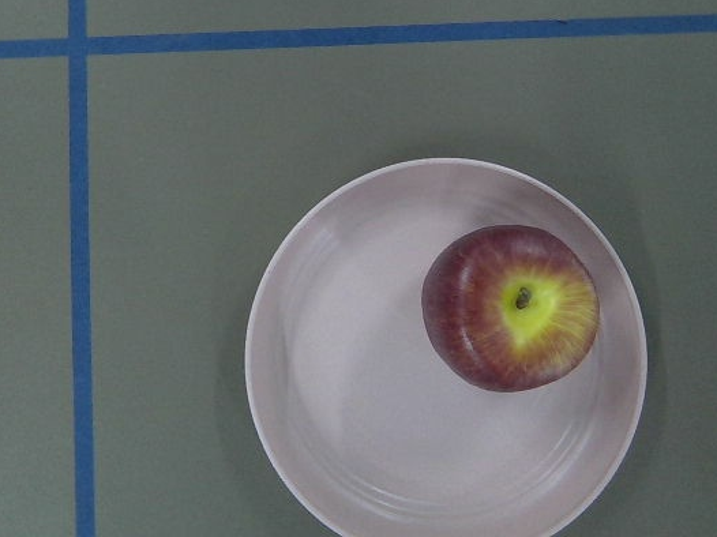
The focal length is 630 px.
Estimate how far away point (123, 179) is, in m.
0.348
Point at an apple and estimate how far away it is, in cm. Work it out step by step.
Pixel: (510, 305)
Opposite edges: (429, 334), (592, 280)
Size in the image = sqrt((592 - 429)^2 + (334 - 280)^2) = 172 px
Physical size ≈ 7.6 cm
Distance from the camera = focal length * physical size / size in the image = 630 * 7.6 / 172 = 27.8 cm
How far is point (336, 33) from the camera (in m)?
0.352
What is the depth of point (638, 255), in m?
0.347
